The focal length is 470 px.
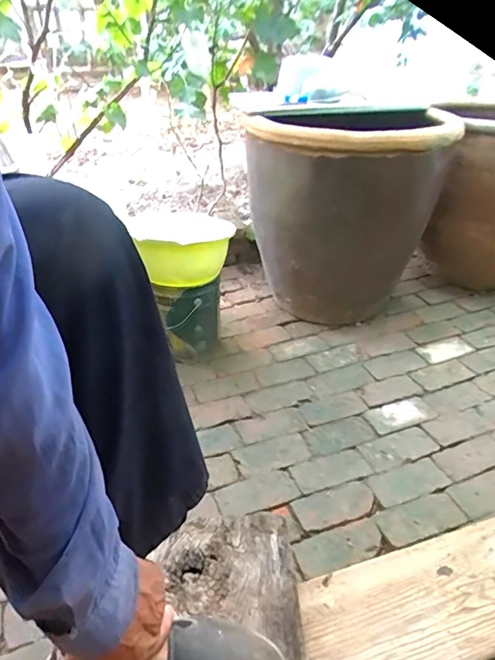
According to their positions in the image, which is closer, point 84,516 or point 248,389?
point 84,516

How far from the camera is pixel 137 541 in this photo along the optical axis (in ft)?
1.49

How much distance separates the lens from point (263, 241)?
1.85 metres

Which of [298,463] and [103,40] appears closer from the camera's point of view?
[298,463]

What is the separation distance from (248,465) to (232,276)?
114.2 centimetres

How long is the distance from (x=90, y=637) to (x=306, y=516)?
997 mm

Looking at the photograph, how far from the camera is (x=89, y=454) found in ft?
1.15

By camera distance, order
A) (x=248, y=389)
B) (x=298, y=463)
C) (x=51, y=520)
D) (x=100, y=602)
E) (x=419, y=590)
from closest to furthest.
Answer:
(x=51, y=520) < (x=100, y=602) < (x=419, y=590) < (x=298, y=463) < (x=248, y=389)

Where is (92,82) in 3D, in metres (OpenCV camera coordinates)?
(-0.782, -1.254, 2.382)

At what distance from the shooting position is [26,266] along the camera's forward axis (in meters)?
0.28

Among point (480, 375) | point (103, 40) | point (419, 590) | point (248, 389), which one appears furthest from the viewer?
point (103, 40)

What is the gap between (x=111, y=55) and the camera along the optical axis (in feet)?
7.57

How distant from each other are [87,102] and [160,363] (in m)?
2.52

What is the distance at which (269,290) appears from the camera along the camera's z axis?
230.7 centimetres

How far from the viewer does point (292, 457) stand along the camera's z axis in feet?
4.91

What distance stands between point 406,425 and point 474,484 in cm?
28.4

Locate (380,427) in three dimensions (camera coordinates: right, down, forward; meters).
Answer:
(0.465, 0.340, 1.641)

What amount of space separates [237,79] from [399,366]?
1.53m

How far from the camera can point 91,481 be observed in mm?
353

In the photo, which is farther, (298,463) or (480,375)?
(480,375)

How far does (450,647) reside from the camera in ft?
1.91

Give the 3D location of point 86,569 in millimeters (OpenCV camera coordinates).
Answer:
(-118, 176, 346)

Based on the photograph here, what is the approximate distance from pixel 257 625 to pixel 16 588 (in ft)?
1.02
